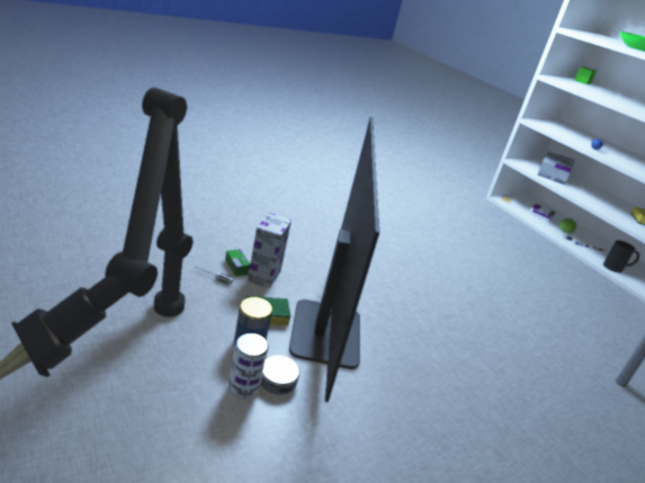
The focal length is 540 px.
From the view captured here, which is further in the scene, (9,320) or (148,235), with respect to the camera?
(9,320)

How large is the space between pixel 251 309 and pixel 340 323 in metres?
0.239

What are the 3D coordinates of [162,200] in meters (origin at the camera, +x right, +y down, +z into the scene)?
(-0.331, -0.084, 1.108)

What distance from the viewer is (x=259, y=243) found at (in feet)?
4.572

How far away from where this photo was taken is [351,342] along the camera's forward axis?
1.320 meters

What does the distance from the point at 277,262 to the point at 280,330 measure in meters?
0.200

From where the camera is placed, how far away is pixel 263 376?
1.135m

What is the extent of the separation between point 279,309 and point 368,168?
429 mm

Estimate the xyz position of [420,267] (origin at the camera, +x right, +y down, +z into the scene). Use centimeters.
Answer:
(31.0, 8.2, 171.5)

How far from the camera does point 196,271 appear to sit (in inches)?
56.95

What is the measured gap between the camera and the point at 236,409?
3.570 feet

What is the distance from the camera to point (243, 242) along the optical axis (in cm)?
162.0

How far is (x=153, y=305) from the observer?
1.279 metres

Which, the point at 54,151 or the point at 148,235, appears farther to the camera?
the point at 54,151

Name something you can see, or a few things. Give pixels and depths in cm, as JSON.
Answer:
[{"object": "box", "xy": [269, 250], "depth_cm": 139.5}, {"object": "can", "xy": [253, 319], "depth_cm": 116.9}]

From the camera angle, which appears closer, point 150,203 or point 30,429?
point 150,203

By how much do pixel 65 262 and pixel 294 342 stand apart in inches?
24.43

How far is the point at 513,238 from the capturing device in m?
2.046
